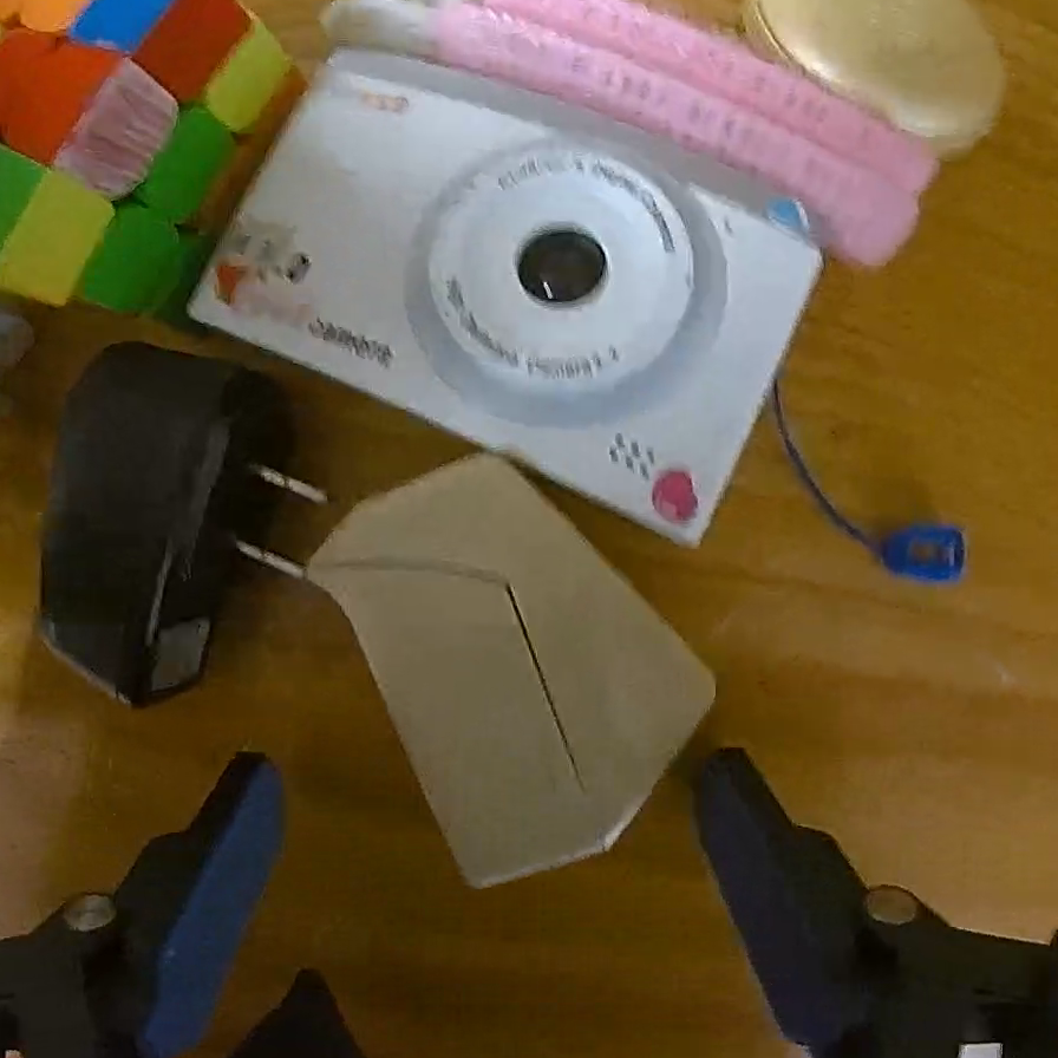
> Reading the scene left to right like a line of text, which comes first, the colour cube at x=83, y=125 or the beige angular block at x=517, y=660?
the colour cube
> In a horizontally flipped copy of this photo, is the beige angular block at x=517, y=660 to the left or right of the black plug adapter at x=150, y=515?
left
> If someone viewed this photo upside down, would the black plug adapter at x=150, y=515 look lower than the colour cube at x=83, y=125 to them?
no
